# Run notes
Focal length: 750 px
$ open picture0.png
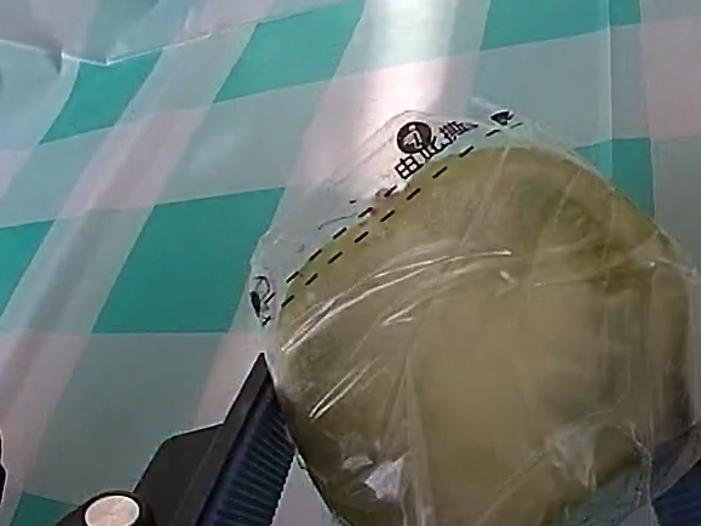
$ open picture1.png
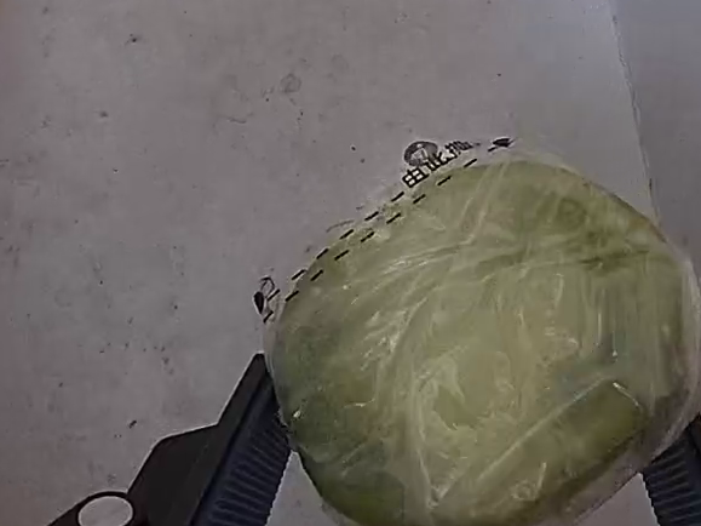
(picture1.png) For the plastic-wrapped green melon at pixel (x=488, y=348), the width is 60mm.
